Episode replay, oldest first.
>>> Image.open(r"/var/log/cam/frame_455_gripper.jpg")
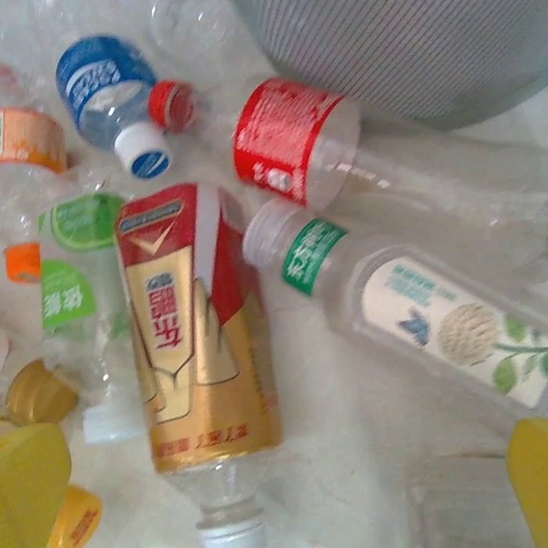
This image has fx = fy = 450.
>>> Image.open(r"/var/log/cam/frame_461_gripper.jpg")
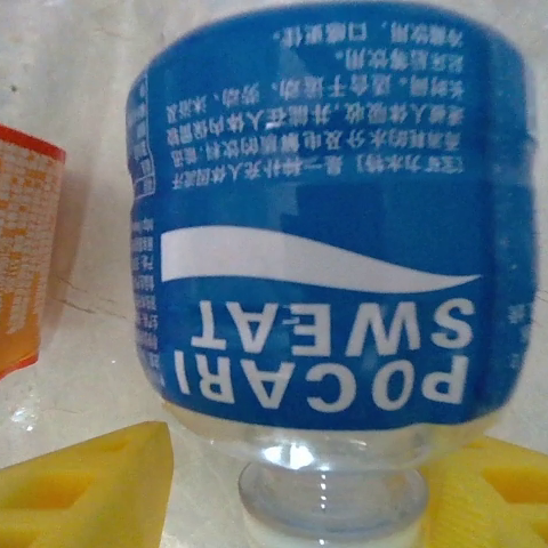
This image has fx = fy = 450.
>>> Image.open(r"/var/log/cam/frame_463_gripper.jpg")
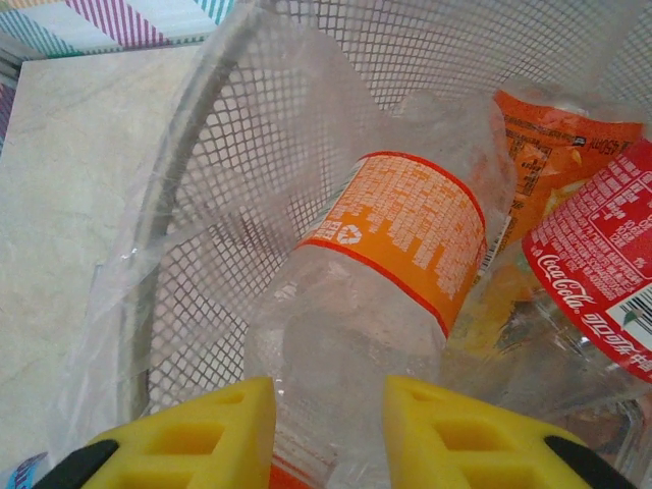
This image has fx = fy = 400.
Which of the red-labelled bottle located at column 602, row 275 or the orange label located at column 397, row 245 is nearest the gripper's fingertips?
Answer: The nearer one: the orange label.
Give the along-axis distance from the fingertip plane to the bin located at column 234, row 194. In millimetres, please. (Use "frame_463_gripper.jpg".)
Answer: 46 millimetres.
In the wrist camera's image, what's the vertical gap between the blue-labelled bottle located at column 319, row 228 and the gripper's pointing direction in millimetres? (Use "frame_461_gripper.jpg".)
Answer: Move 56 millimetres up.
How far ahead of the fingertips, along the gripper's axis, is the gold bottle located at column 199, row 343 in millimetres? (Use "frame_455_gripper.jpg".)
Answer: Something like 102 millimetres.
